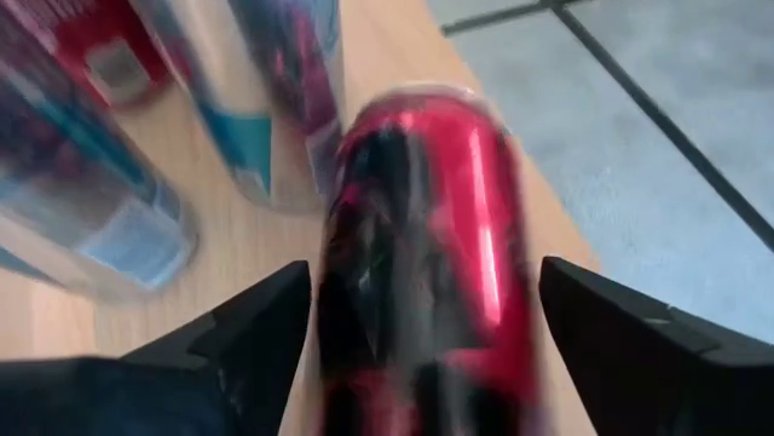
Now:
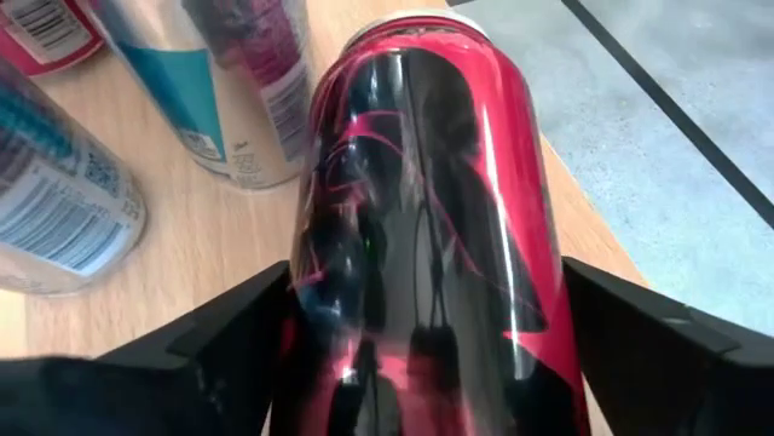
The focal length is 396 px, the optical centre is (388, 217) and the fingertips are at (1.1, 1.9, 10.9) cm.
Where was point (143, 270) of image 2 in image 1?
[193, 284]
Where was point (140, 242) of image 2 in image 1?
[192, 260]
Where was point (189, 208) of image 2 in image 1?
[231, 232]
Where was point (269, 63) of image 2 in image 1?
[313, 119]
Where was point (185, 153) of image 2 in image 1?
[229, 183]
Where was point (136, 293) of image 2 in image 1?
[186, 304]
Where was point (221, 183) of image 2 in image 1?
[262, 211]
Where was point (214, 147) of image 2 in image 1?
[261, 182]
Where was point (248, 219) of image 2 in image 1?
[282, 243]
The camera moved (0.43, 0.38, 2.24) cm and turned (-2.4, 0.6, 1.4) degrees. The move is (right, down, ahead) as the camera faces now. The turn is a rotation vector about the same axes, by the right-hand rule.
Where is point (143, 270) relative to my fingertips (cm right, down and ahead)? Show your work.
Match in image 1: (193, 284)
Lens distortion: small
With the camera's turn undone = (193, 284) rotated by (2.4, -0.6, -1.4) degrees = (191, 272)
Shift in x = 191 - 143 = 48 px
Pixels from centre = 191 - 388 = -197 px
Depth = (focal length * move right - pixels from centre * move ahead) / shift = (396 * 0.43 - (-197) * 2.24) / 48 = (170.28 - (-441.28)) / 48 = 611.56 / 48 = 12.7 cm
Right of the camera = (x - centre x) * depth / focal length = (143 - 388) * 12.7 / 396 = -7.9 cm
Down from the camera = (y - centre y) * depth / focal length = (270 - 217) * 12.7 / 396 = 1.7 cm
Offset = (right, down, depth) - fingertips = (-7.9, 1.7, 12.7) - (1.1, 1.9, 10.9) = (-9.0, -0.2, 1.8) cm
Would closing now pinch that exact spot? no
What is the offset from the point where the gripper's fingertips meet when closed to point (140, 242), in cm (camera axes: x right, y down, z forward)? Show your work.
Match in image 1: (192, 260)
Lens distortion: small
With the camera's turn undone = (192, 260) rotated by (2.4, -0.6, -1.4) degrees = (189, 248)
Shift in x = 189 - 140 = 49 px
Pixels from centre = 189 - 388 = -199 px
Depth = (focal length * move right - pixels from centre * move ahead) / shift = (396 * 0.43 - (-199) * 2.24) / 49 = (170.28 - (-445.76)) / 49 = 616.04 / 49 = 12.6 cm
Right of the camera = (x - centre x) * depth / focal length = (140 - 388) * 12.6 / 396 = -7.9 cm
Down from the camera = (y - centre y) * depth / focal length = (242 - 217) * 12.6 / 396 = 0.8 cm
Offset = (right, down, depth) - fingertips = (-7.9, 0.8, 12.6) - (1.1, 1.9, 10.9) = (-9.0, -1.1, 1.7) cm
Would closing now pinch that exact spot? no
